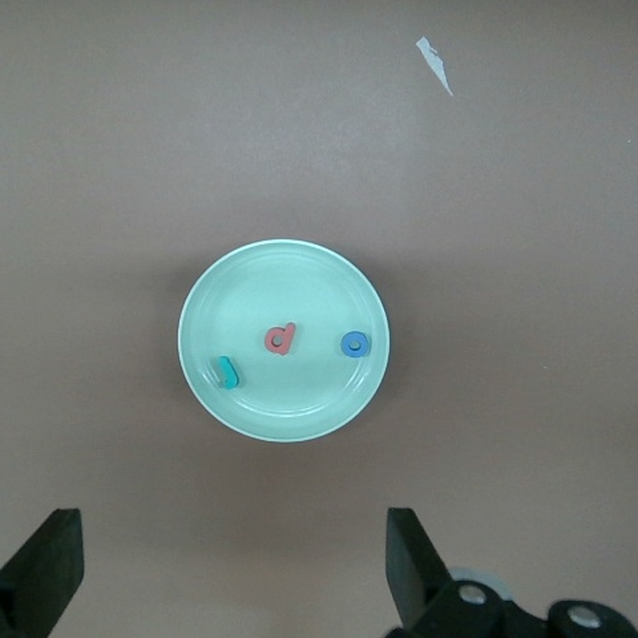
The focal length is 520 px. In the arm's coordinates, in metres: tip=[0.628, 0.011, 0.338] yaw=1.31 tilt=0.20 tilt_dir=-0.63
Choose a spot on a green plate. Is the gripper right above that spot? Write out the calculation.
Green plate: pixel (301, 392)
Spot straight below the gripper: (283, 292)
Error right in the image ≈ 0.017 m
Error up in the image ≈ -0.099 m
Image right, in the arm's axes = (cos(yaw), sin(yaw)) = (cos(1.31), sin(1.31)) = (0.258, 0.966)
Image up, in the arm's axes = (-sin(yaw), cos(yaw)) = (-0.966, 0.258)
Move = error right · image right + error up · image up = 0.017 · (0.258, 0.966) + (-0.099) · (-0.966, 0.258) = (0.100, -0.009) m
Goal = tip + move = (0.628, 0.011) + (0.100, -0.009) = (0.728, 0.002) m
Length of the move = √(0.100² + (-0.009)²) = 0.100 m
Lined up (within 0.02 m)? 0.100 ≥ 0.02, so no
